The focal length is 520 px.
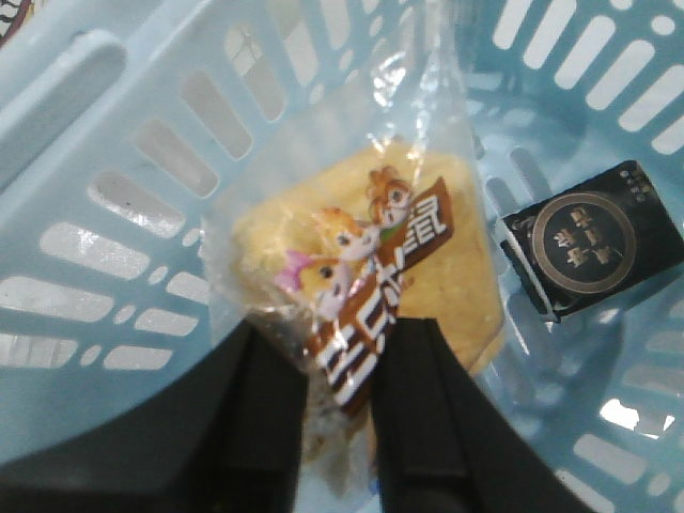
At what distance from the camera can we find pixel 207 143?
17.9 centimetres

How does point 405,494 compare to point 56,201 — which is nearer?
point 405,494

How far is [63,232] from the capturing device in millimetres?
150

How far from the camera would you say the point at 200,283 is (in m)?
0.244

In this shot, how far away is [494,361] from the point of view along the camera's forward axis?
26.7 cm

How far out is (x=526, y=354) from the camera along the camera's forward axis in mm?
265

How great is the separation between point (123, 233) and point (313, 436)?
0.341 feet

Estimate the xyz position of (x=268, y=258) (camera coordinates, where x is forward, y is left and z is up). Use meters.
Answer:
(0.100, 0.014, -0.005)

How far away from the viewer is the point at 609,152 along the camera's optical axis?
282 millimetres

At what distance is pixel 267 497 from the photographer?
2.86 inches

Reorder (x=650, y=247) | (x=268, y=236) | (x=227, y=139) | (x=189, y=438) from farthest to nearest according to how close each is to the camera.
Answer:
1. (x=650, y=247)
2. (x=227, y=139)
3. (x=268, y=236)
4. (x=189, y=438)

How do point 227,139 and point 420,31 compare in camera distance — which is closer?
point 420,31

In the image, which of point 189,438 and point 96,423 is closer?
point 189,438

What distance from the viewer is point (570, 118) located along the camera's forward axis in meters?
0.286

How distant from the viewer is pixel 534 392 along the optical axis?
0.853 feet

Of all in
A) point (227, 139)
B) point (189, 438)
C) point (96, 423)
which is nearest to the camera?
point (189, 438)

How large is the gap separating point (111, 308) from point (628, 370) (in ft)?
0.726

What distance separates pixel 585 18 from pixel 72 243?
0.223m

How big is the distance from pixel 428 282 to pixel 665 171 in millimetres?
201

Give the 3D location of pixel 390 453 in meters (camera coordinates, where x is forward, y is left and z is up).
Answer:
(0.080, -0.007, -0.033)

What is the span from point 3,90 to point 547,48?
23.4 cm

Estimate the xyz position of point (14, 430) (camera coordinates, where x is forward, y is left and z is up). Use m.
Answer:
(0.165, 0.103, -0.062)

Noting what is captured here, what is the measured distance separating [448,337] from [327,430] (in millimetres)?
48
